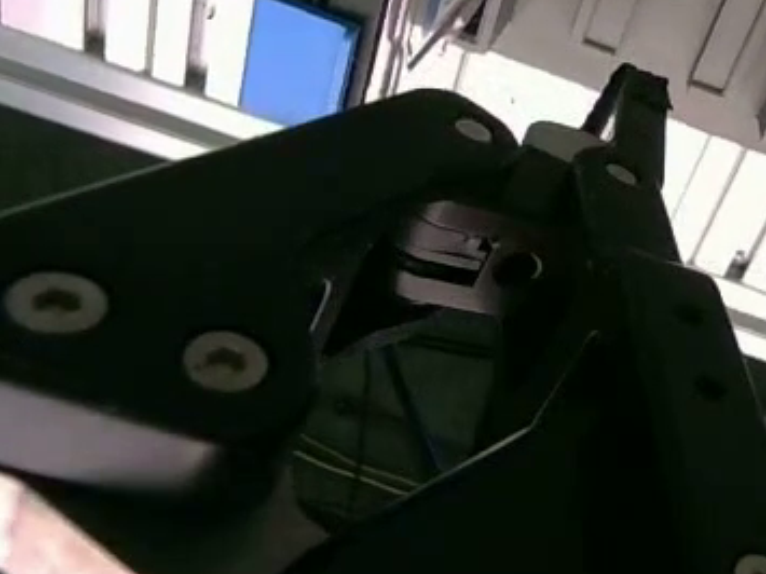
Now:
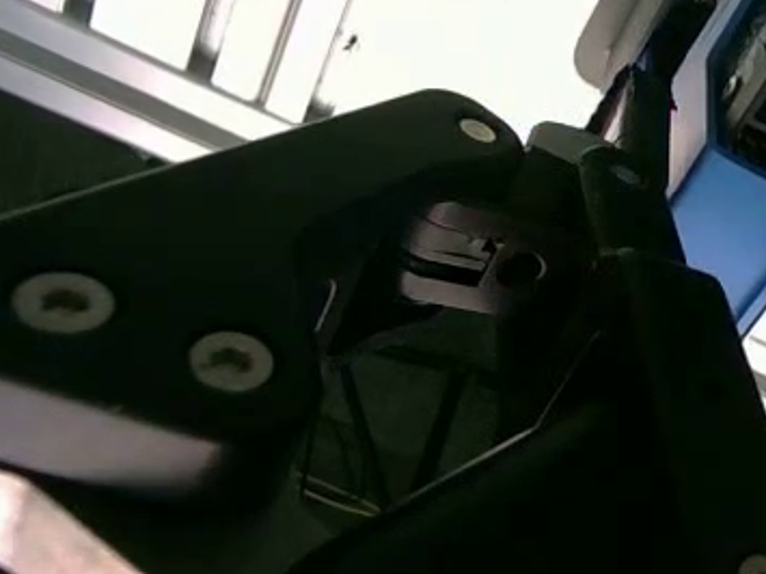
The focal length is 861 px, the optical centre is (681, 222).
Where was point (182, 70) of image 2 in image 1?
[79, 50]
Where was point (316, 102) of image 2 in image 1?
[193, 66]
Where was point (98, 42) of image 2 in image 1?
[8, 36]
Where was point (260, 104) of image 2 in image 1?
[147, 74]
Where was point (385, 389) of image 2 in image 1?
[436, 383]
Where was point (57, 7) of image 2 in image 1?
out of view
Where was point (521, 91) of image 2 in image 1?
hidden
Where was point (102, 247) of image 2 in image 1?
on the gripper
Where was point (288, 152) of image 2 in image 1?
on the gripper
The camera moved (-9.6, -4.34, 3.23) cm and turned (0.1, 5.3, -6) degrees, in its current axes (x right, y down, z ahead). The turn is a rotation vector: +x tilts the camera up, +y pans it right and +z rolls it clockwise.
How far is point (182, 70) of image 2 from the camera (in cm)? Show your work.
In image 1: (79, 50)
Lens distortion: too large to triangulate
Estimated depth ≈ 28.4 cm
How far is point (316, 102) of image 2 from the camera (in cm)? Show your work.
In image 1: (193, 66)
Lens distortion: small
Corrected for the turn = (193, 66) rotated by (-0.1, -5.3, 6) degrees = (103, 1)
Parallax in x = 103 - 316 = -213 px
Pixels from centre = 103 - 681 = -578 px
Depth = (focal length * move right - pixels from centre * move ahead) / parallax = (861 * (-9.6) - (-578) * 3.23) / (-213) = (-8265.6 - (-1866.94)) / (-213) = -6398.66 / (-213) = 30.0 cm
